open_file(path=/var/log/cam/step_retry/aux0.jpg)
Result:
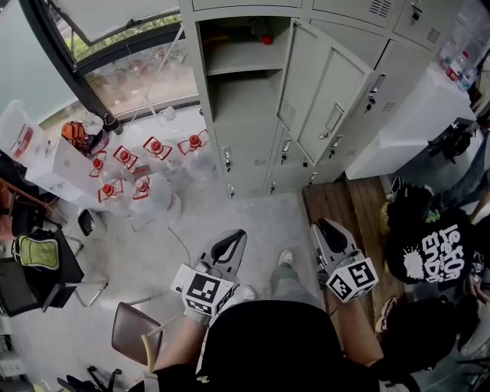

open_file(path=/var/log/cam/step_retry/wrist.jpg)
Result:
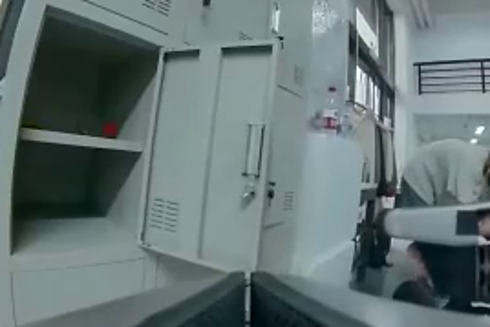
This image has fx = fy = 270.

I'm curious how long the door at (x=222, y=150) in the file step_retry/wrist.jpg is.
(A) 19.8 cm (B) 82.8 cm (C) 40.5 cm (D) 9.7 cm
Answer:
(C)
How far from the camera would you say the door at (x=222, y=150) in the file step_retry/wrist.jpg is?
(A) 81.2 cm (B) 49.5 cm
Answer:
(B)
